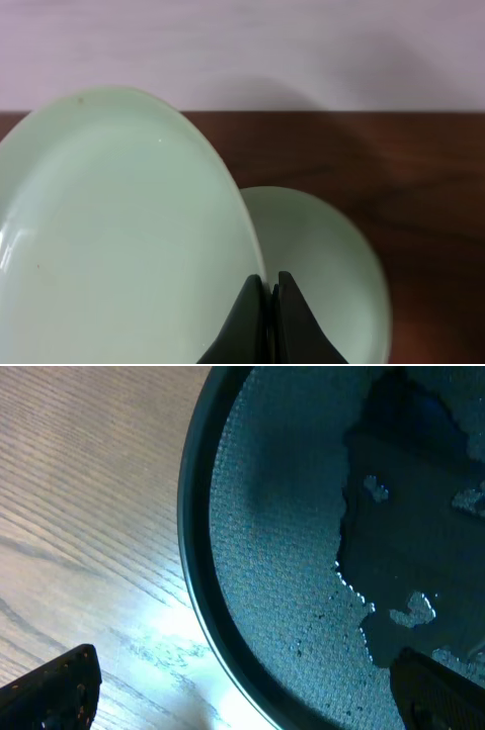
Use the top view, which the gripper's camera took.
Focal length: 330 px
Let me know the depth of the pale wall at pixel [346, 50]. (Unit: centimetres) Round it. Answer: 27 centimetres
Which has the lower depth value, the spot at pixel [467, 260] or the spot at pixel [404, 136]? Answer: the spot at pixel [467, 260]
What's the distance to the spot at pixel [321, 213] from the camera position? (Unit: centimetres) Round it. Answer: 26 centimetres
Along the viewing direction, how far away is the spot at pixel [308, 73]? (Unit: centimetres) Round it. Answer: 30 centimetres
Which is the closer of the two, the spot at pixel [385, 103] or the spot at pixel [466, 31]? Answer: the spot at pixel [466, 31]
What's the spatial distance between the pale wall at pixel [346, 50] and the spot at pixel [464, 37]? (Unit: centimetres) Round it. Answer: 9 centimetres
